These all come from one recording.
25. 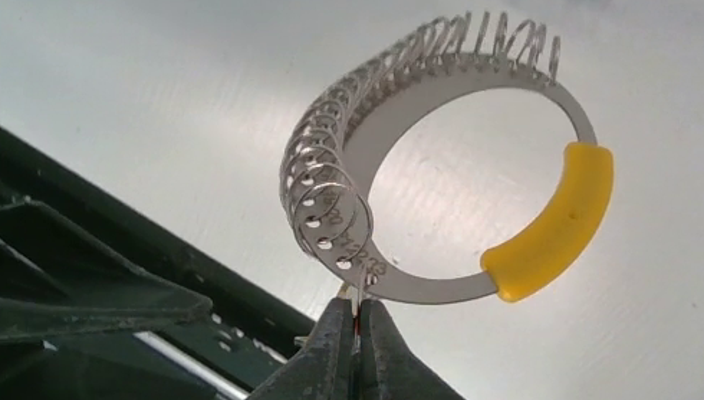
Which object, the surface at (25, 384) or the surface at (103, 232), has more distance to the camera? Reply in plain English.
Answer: The surface at (103, 232) is the farther one.
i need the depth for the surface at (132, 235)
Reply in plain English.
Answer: 41.1 centimetres from the camera.
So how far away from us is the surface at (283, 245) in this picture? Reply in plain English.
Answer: Roughly 37.0 centimetres from the viewpoint.
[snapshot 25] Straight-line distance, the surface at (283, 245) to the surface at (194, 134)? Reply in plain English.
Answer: ~8.2 centimetres
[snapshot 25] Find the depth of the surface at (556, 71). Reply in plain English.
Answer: That's 28.0 centimetres.
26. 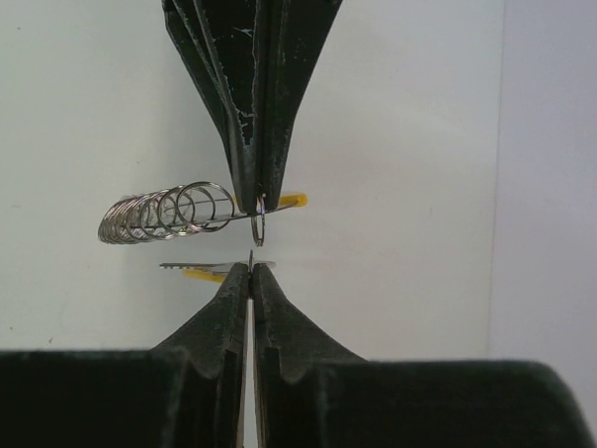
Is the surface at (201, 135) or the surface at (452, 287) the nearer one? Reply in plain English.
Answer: The surface at (201, 135) is closer to the camera.
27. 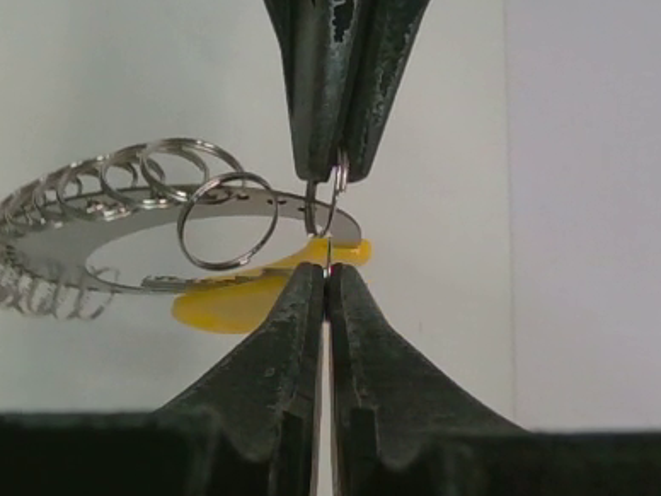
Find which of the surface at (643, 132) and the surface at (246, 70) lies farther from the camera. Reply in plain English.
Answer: I'd go with the surface at (643, 132).
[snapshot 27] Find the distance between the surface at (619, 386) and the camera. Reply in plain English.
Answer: Somewhere near 67.4 centimetres.
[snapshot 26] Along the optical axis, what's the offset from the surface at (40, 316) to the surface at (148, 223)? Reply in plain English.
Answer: Approximately -10.4 centimetres.
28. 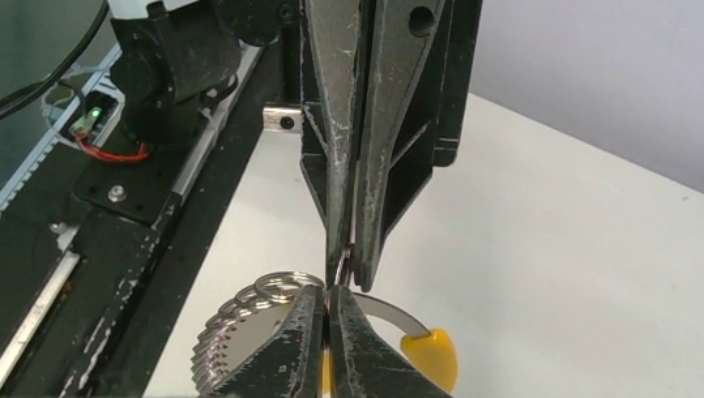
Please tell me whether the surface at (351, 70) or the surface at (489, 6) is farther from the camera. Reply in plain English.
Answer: That's the surface at (489, 6).
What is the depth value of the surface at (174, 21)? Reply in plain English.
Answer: The camera is 39.5 centimetres from the surface at (174, 21).
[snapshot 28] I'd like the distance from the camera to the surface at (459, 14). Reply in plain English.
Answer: 20.2 centimetres.
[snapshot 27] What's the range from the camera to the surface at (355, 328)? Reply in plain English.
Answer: Roughly 10.9 centimetres from the viewpoint.
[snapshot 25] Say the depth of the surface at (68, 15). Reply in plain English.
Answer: Roughly 35.7 centimetres from the viewpoint.
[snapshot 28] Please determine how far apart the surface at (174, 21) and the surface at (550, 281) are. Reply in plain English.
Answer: Around 42.6 centimetres.
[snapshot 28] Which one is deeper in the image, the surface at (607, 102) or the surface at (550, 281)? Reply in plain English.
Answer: I think the surface at (607, 102).
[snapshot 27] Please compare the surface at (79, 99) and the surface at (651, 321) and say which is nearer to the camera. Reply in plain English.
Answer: Pretty sure it's the surface at (79, 99).
